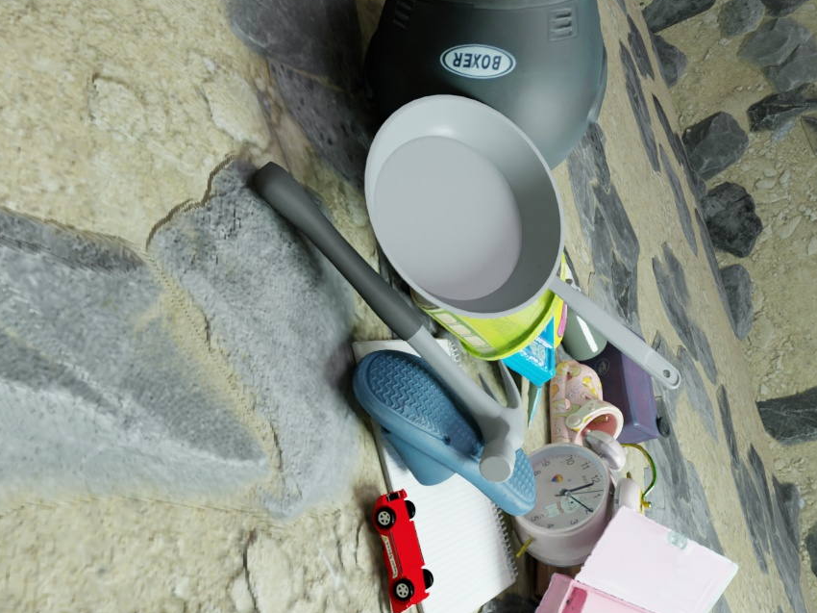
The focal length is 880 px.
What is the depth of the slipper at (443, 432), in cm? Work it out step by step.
Edges: (357, 363), (525, 514)
Real size parallel to the image plane ~ 19.4 cm
Apparent size = sqrt((525 - 357)**2 + (514 - 363)**2) = 226 px
Depth = focal length * real size / apparent size = 880 * 19.4 / 226 = 75.5 cm
